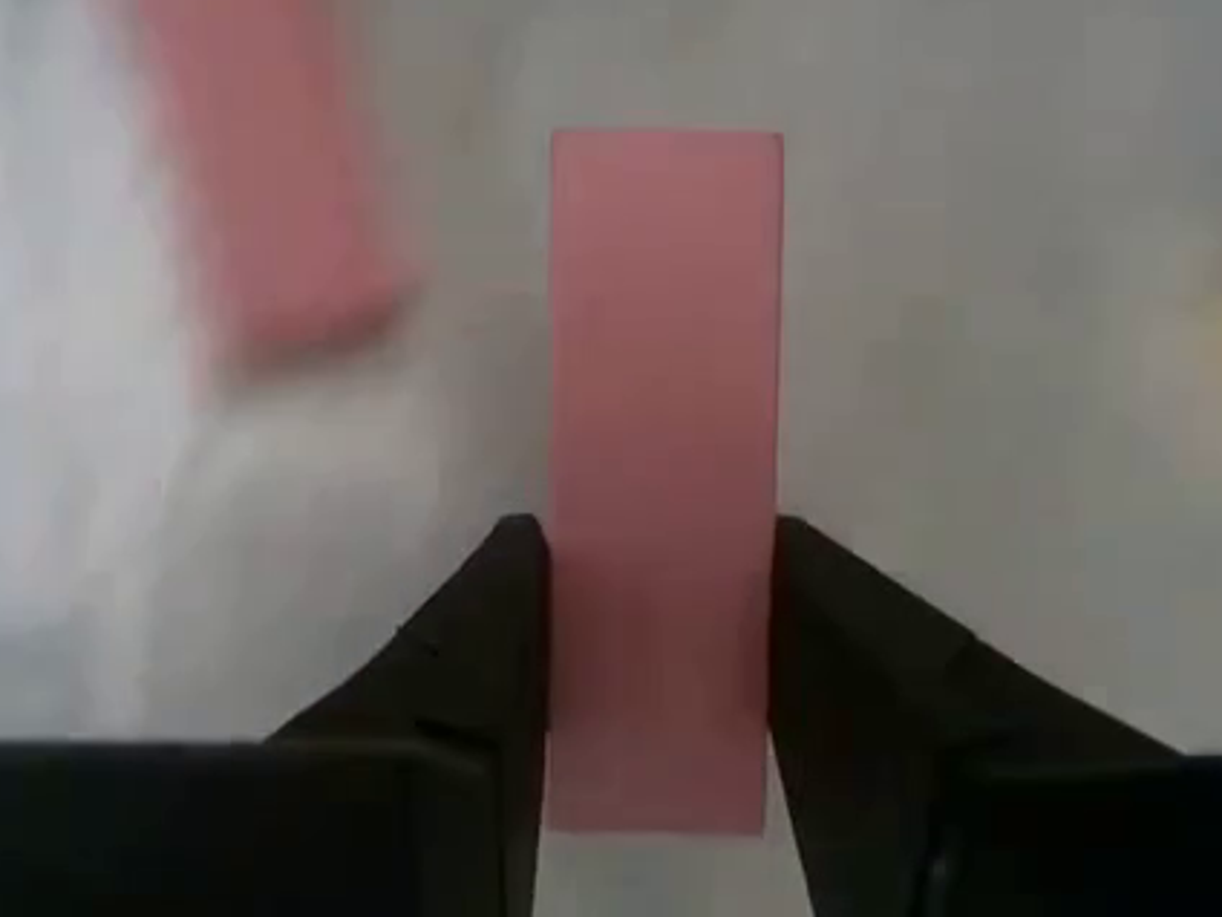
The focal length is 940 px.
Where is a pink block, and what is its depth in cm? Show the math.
Pixel: (667, 194)
Edge pixels: (661, 828), (667, 131)
Span in the image = √((667 - 661)² + (828 - 131)²) = 697 px
Actual span ≈ 6.9 cm
Distance from the camera = focal length · actual span / span in the image = 940 · 6.9 / 697 = 9.3 cm
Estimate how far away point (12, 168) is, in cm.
12.5
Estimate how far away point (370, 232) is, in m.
0.123
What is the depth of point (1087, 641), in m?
0.161
